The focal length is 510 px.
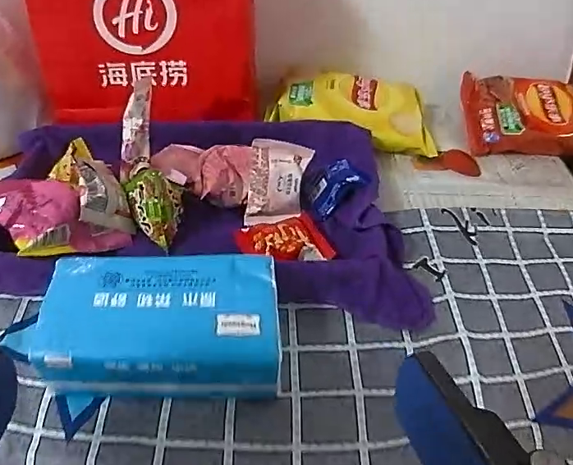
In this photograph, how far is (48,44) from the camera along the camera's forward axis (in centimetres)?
45.6

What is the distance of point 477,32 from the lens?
0.585 meters

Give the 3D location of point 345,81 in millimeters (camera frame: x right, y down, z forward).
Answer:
(71, -174, 569)

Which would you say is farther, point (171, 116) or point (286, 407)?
point (171, 116)

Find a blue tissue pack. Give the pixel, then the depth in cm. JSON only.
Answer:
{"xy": [163, 321], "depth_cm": 29.6}

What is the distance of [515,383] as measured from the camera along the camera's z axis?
0.331m

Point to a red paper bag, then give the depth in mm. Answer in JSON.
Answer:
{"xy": [140, 3], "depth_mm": 435}

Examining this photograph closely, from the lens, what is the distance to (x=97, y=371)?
0.286m

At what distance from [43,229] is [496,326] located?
36.3cm

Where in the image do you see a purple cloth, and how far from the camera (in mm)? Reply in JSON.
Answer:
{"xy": [378, 289], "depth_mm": 370}

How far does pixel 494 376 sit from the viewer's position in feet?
1.100

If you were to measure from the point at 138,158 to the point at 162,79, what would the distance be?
10.9cm

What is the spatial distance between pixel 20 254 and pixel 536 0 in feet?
2.155

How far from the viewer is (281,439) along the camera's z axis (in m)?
0.302

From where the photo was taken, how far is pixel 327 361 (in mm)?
348

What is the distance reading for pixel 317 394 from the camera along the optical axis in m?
0.326

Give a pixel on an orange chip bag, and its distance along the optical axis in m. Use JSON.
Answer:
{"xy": [530, 116], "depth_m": 0.560}

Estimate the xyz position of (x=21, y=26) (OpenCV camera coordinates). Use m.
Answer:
(-0.313, -0.251, 0.514)

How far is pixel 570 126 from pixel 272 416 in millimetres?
502

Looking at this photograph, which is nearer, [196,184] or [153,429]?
[153,429]

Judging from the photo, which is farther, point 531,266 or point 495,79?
point 495,79

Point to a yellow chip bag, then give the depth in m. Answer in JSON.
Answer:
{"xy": [359, 105], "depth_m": 0.546}
